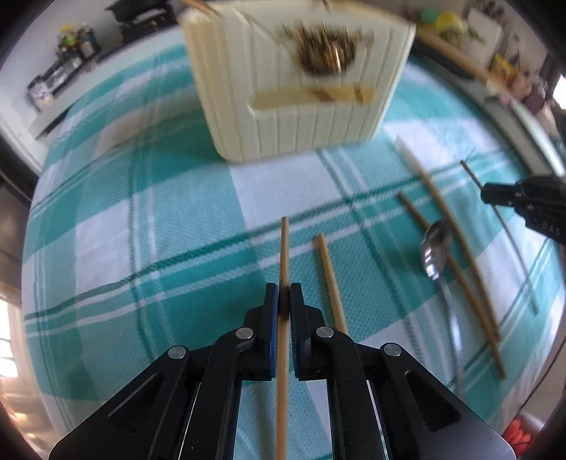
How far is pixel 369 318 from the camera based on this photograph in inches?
5.14

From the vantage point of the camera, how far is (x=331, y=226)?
15.7 cm

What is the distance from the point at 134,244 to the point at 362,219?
0.601ft

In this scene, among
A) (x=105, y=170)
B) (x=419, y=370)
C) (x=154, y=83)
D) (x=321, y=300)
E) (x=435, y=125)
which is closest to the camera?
(x=419, y=370)

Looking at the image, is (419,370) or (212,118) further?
(212,118)

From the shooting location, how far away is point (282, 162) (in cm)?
18.0

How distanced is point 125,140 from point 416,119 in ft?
1.214

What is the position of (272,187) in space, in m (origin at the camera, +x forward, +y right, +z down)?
(0.170, -0.007, -0.037)

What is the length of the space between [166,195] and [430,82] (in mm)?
487

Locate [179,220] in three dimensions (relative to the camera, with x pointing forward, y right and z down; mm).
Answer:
(159, -80, -11)

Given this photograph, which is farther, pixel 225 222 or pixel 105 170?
pixel 105 170

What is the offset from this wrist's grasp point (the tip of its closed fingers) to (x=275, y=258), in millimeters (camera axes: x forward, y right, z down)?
(17, -4, -18)

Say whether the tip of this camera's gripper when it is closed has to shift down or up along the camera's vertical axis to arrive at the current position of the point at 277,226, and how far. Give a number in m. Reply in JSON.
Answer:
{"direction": "up", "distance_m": 0.041}

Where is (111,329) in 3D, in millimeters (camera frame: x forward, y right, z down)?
(122, -134, 75)

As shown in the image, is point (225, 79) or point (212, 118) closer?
point (225, 79)

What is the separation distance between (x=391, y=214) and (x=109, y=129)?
37.0cm

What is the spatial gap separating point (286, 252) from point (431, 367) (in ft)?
0.468

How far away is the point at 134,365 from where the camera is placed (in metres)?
0.113

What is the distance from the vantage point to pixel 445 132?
212 mm

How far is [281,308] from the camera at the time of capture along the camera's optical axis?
0.370ft

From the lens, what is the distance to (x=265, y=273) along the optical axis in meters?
0.144

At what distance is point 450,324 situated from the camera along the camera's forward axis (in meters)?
0.124

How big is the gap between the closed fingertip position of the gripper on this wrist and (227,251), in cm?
4.8

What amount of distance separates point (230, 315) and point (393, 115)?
27.7cm

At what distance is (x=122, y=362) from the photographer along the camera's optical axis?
11.2 cm

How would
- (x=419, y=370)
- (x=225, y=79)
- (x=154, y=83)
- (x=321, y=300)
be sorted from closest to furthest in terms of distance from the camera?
1. (x=419, y=370)
2. (x=225, y=79)
3. (x=321, y=300)
4. (x=154, y=83)

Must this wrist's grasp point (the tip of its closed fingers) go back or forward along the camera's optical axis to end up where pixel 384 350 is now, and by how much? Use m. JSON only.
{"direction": "back", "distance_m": 0.069}
